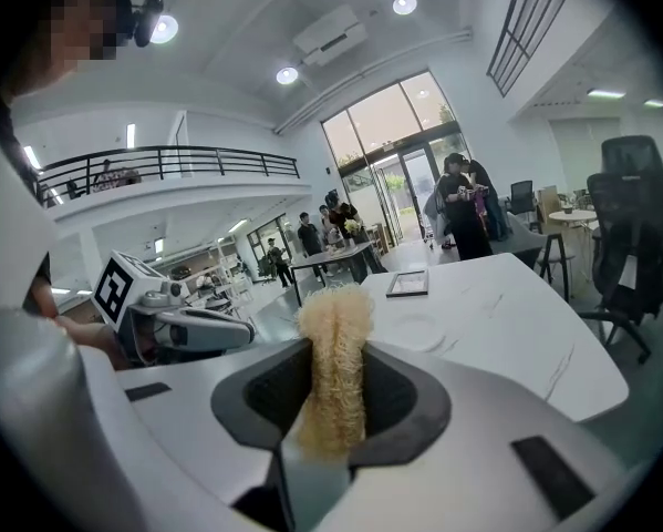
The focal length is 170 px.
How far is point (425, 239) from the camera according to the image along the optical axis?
154.28 inches

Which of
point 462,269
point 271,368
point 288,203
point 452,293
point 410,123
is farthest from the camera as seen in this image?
point 288,203

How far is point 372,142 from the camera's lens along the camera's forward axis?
3909mm

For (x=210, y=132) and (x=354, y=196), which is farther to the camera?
(x=354, y=196)

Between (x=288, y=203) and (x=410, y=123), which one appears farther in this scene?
(x=288, y=203)

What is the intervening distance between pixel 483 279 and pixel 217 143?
198.48 inches

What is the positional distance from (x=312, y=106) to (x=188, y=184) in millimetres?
3958

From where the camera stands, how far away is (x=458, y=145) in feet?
9.476

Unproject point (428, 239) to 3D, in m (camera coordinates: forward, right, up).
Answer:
(3.811, 2.454, 0.643)

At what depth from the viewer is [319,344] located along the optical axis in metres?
0.090

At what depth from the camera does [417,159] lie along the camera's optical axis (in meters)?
3.545

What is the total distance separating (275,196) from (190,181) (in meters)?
2.240

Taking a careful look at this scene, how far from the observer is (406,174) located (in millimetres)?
3813

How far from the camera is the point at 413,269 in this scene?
0.735m

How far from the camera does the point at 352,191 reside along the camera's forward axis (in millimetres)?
4744

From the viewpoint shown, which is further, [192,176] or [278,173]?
[278,173]

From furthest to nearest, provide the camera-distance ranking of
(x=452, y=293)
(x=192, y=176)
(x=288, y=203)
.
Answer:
(x=288, y=203)
(x=192, y=176)
(x=452, y=293)

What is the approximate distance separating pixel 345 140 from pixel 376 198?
2049 millimetres

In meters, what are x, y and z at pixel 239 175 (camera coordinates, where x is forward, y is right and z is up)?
(3.130, -2.030, 1.961)

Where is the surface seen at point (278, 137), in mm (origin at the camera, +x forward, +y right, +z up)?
(4579, -1793, 4229)

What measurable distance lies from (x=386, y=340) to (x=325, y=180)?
5228 mm

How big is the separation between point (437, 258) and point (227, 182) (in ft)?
14.288

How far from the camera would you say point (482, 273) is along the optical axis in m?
0.491
